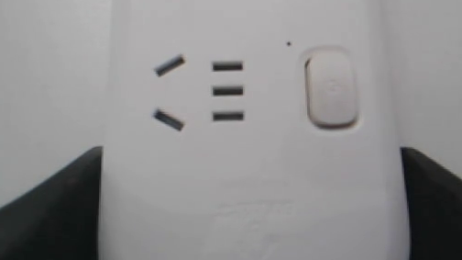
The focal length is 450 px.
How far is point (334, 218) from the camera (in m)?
0.098
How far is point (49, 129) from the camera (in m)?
0.136
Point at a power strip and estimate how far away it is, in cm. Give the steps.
Pixel: (254, 201)
Opposite edges: (110, 97), (389, 97)
Size in the image = 389 - 110 = 279 px
True size ≈ 6.5 cm
Depth = focal length × true size / size in the image = 450 × 6.5 / 279 = 10.5 cm
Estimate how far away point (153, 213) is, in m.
0.096
